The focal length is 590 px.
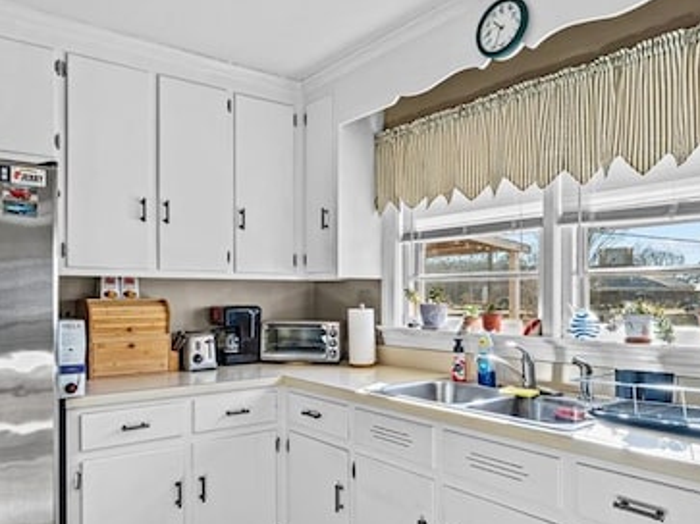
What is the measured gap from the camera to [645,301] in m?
2.27

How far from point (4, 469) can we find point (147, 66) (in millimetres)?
1897

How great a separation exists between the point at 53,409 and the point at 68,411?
0.17m

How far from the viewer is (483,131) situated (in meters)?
2.71

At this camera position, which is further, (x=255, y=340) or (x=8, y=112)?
(x=255, y=340)

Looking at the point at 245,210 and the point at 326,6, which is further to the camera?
the point at 245,210

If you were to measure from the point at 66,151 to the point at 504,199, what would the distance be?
6.48 feet

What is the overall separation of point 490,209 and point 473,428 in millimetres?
1249

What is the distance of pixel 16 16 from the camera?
240cm

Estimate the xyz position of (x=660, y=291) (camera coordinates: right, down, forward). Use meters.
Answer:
(1.11, 0.12, 2.23)

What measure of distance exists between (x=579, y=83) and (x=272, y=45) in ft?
4.58

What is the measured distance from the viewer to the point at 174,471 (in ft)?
7.79

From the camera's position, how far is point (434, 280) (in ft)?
10.1

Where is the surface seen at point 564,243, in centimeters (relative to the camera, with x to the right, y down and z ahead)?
(87, -7, 252)

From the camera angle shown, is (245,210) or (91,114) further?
(245,210)

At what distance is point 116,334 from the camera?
2697mm

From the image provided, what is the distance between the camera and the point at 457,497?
194 cm

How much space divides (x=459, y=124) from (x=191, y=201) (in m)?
1.34

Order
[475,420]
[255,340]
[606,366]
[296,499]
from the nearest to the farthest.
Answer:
[475,420], [606,366], [296,499], [255,340]

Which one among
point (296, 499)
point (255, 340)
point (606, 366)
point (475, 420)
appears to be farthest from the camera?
point (255, 340)

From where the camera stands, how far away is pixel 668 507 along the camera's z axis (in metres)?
1.46

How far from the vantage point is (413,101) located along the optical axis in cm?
308

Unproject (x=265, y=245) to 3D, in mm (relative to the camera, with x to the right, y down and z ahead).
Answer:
(-472, -84, 3178)
